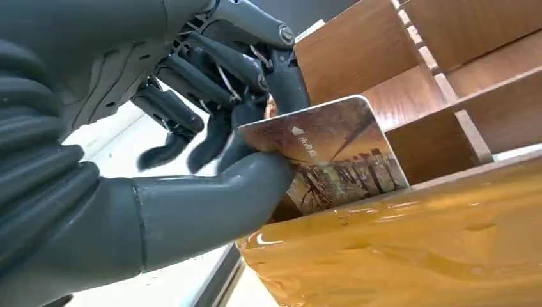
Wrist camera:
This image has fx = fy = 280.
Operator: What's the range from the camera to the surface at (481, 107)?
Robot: Depth: 0.082 m.
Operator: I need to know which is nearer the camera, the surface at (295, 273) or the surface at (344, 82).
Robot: Closer: the surface at (295, 273)
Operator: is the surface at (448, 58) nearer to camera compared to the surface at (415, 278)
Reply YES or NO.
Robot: NO
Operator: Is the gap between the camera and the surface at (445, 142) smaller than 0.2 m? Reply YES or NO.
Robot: YES
